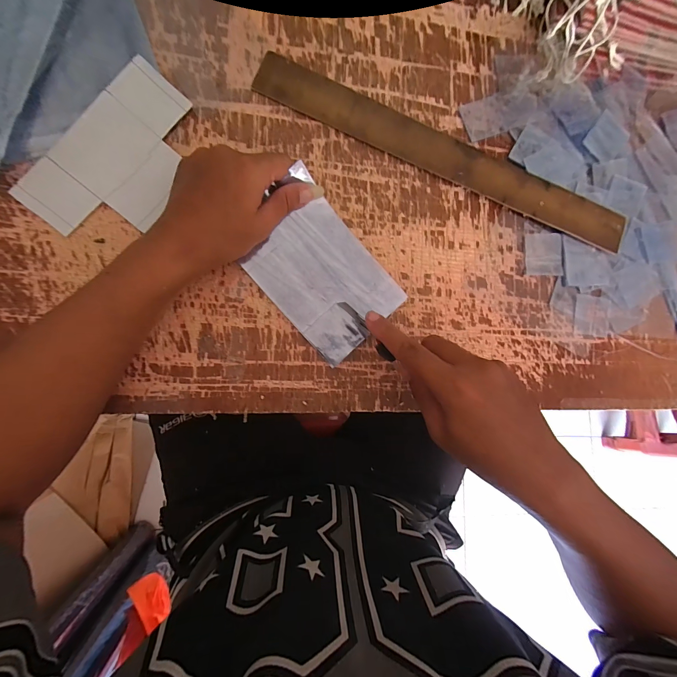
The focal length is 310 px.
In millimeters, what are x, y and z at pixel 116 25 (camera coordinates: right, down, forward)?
(-209, -295, 295)

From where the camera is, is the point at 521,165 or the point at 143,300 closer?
the point at 143,300

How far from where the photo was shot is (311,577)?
25.4cm

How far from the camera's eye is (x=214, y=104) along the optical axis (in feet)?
1.021

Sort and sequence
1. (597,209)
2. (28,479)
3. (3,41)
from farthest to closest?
(597,209) → (3,41) → (28,479)

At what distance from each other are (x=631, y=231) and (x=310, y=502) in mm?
493

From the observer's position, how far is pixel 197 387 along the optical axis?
295 mm

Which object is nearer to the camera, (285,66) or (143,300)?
(143,300)

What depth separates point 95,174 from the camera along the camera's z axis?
0.928ft

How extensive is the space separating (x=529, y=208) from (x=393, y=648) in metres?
0.426

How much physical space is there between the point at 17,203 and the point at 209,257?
0.185 m

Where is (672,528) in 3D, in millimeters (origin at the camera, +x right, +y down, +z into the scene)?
(1501, 852, 1407)

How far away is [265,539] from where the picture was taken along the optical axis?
0.982ft

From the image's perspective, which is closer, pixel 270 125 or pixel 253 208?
pixel 253 208

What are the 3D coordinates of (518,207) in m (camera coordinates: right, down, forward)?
(0.204, -0.149, 0.356)

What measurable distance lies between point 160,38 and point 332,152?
19.4 centimetres

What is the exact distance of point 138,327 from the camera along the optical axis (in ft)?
0.794

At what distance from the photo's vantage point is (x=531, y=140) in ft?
1.181

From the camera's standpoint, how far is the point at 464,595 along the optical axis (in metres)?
0.260

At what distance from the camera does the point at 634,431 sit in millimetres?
1274

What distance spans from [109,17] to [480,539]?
156.7cm

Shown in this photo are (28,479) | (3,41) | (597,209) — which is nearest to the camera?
(28,479)

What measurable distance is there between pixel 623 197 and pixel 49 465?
25.08 inches
